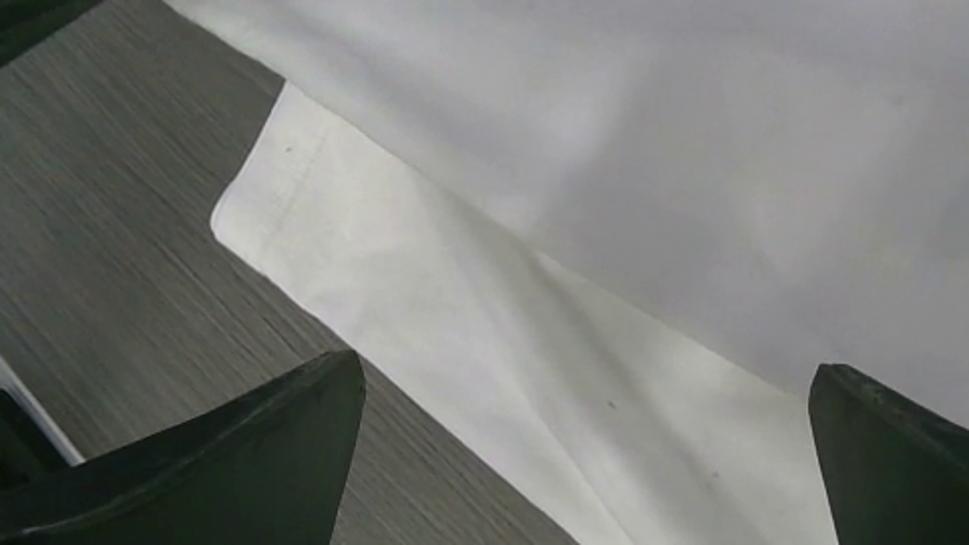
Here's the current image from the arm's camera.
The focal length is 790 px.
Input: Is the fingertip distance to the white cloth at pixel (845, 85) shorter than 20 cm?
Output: Yes
